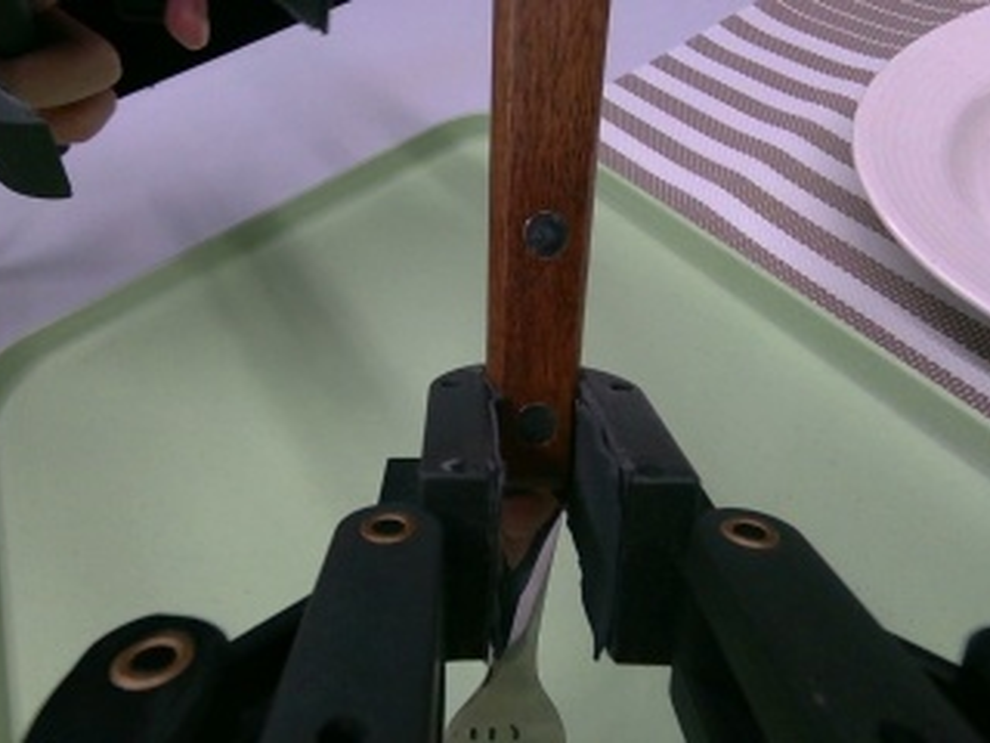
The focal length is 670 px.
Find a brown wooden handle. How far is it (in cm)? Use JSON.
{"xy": [549, 41], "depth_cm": 7.4}
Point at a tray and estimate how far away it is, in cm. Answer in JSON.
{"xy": [177, 431], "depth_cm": 24.4}
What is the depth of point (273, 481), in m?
0.22
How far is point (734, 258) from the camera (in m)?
0.23
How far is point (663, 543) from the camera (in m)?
0.07
